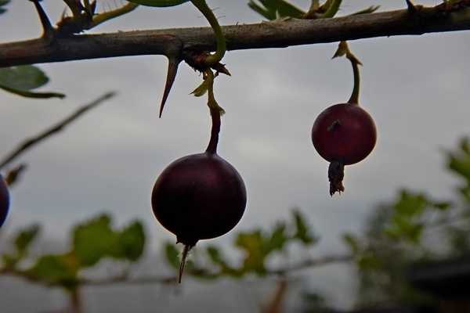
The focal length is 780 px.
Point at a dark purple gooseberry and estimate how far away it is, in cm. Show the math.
Location: (199, 197)
Endpoints: (154, 214), (242, 181)
Size in pixels = √((242 − 154)² + (214 − 181)²) = 94 px
Physical size ≈ 1.5 cm
Depth = focal length × physical size / size in pixels = 780 × 1.5 / 94 = 12.4 cm
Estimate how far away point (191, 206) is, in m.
0.12
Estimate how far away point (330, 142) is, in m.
0.14
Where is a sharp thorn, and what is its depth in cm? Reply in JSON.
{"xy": [169, 80], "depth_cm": 11.6}
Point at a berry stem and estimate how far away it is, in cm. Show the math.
Location: (214, 113)
Endpoints: (208, 67), (215, 153)
Size in pixels = √((215 − 208)² + (153 − 67)²) = 86 px
Physical size ≈ 1.4 cm
Depth = focal length × physical size / size in pixels = 780 × 1.4 / 86 = 12.7 cm
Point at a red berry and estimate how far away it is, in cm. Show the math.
Location: (343, 138)
Endpoints: (331, 195), (351, 102)
Size in pixels = √((351 − 331)² + (195 − 102)²) = 95 px
Physical size ≈ 1.7 cm
Depth = focal length × physical size / size in pixels = 780 × 1.7 / 95 = 14.0 cm
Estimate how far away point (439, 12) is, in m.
0.12
